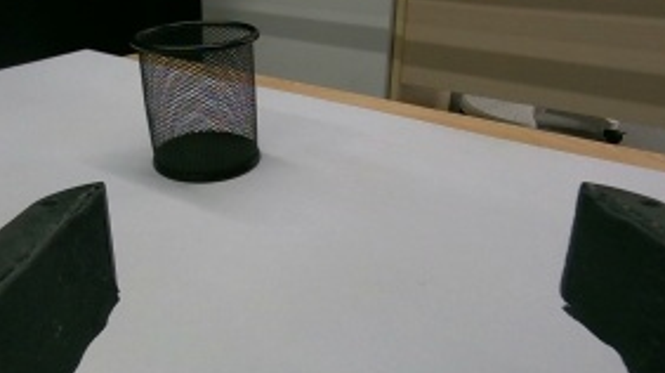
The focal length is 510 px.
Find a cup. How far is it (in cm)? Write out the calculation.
Position in the image: (196, 53)
Edges: (145, 101), (255, 101)
Span in pixels = 255 − 145 = 110 px
True span ≈ 7.7 cm
Distance = focal length × true span ÷ span in pixels = 510 × 7.7 ÷ 110 = 35.7 cm
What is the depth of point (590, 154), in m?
0.449
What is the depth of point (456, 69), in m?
1.495
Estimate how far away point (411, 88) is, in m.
1.673
